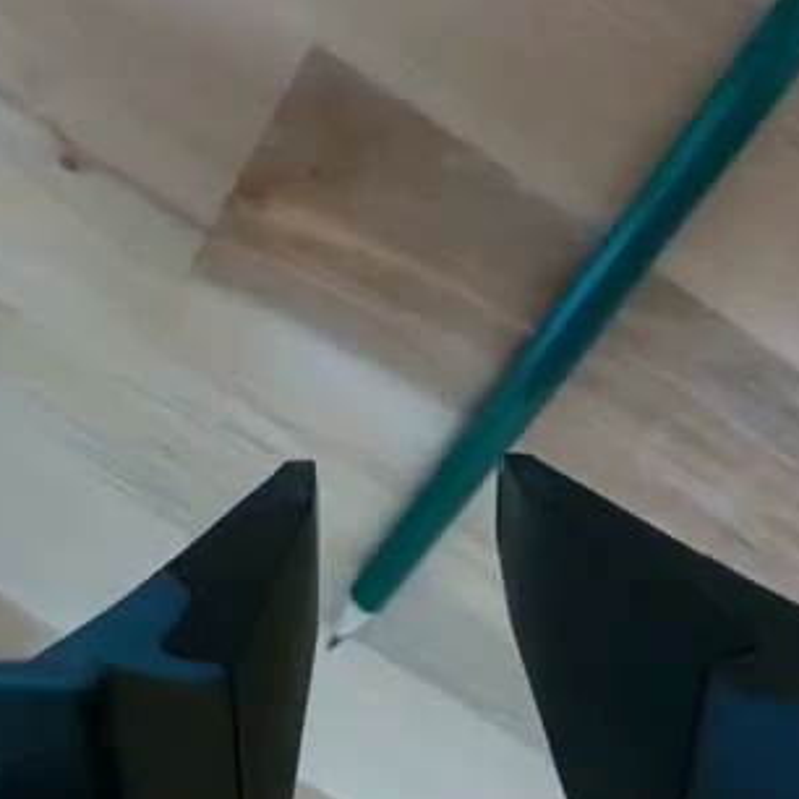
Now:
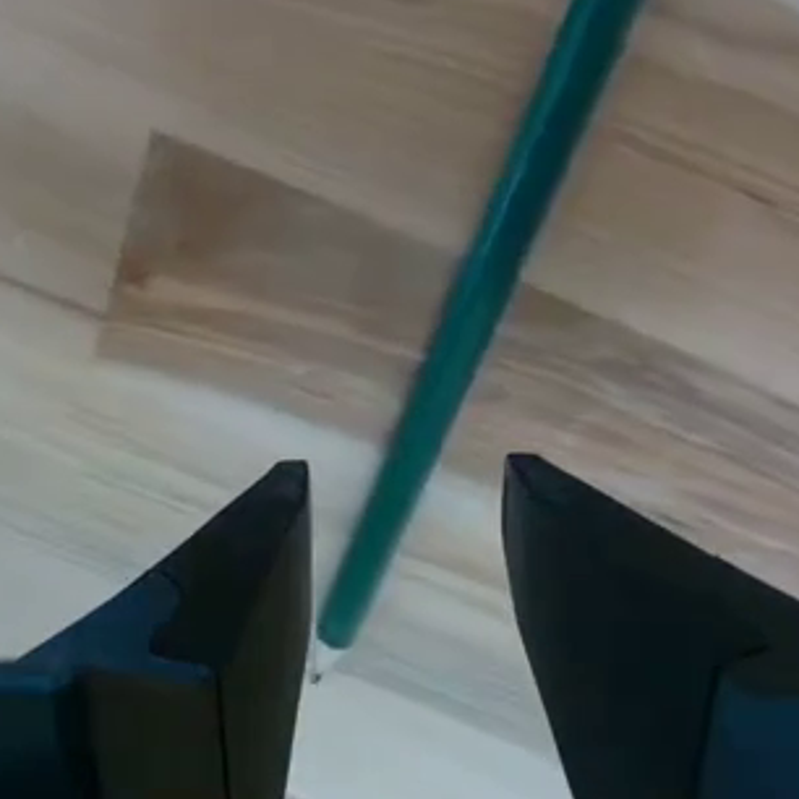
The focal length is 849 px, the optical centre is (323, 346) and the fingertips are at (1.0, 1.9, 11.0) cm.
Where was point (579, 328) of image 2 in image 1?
[699, 327]
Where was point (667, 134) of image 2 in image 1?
out of view
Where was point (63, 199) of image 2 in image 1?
[198, 100]
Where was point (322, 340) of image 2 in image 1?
[432, 295]
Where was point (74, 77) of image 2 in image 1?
out of view
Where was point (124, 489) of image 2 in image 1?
[186, 417]
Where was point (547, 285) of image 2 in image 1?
[678, 277]
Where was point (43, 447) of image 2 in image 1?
[110, 358]
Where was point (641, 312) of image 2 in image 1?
[766, 321]
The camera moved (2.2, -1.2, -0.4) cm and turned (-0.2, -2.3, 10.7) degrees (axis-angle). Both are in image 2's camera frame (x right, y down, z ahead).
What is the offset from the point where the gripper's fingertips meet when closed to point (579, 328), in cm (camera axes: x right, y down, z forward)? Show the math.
Match in image 1: (699, 327)
Lens distortion: small
Without the rotation = (699, 327) rotated by (0.2, 2.3, -10.7) degrees = (730, 250)
Disparity in x = 730 - 579 = 151 px
Pixels from centre = 730 - 323 = 407 px
Depth = (focal length × move right - pixels from centre × move ahead) / disparity = (849 × 2.2 - 407 × (-0.4)) / 151 = (1867.8 - (-162.8)) / 151 = 2030.6 / 151 = 13.4 cm
Right of the camera = (x - centre x) × depth / focal length = (579 - 323) × 13.4 / 849 = 4.0 cm
Down from the camera = (y - centre y) × depth / focal length = (328 - 346) × 13.4 / 849 = -0.3 cm
From the fingertips = (right, down, depth) - fingertips = (4.0, -0.3, 13.4) - (1.0, 1.9, 11.0) = (3.0, -2.2, 2.4) cm
Would the fingertips close on that exact spot? no
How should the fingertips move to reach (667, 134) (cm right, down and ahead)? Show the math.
Match in image 1: out of view, so can't triangulate
Depth by eye ≈ 11.7 cm
Right of the camera = (x - centre x) × depth / focal length = (667 - 323) × 11.7 / 849 = 4.7 cm
Down from the camera = (y - centre y) × depth / focal length = (134 - 346) × 11.7 / 849 = -2.9 cm
From the fingertips = (right, down, depth) - fingertips = (4.7, -2.9, 11.7) - (1.0, 1.9, 11.0) = (3.7, -4.8, 0.7) cm
Would the fingertips close on that exact spot? no
